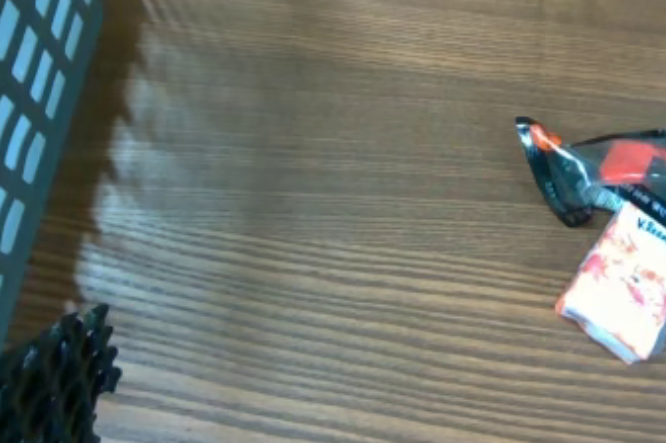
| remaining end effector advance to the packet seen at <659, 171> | 26.2 cm |
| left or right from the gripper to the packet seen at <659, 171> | right |
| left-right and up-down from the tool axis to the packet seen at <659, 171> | right by 14.2 cm, down by 12.0 cm |
